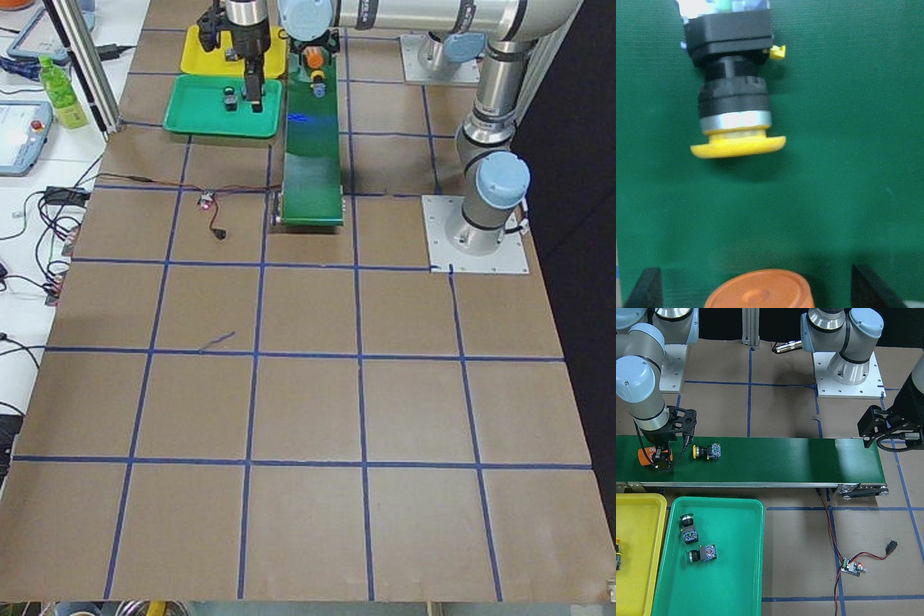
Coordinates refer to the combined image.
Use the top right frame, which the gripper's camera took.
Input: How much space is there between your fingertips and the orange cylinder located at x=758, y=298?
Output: 2.8 cm
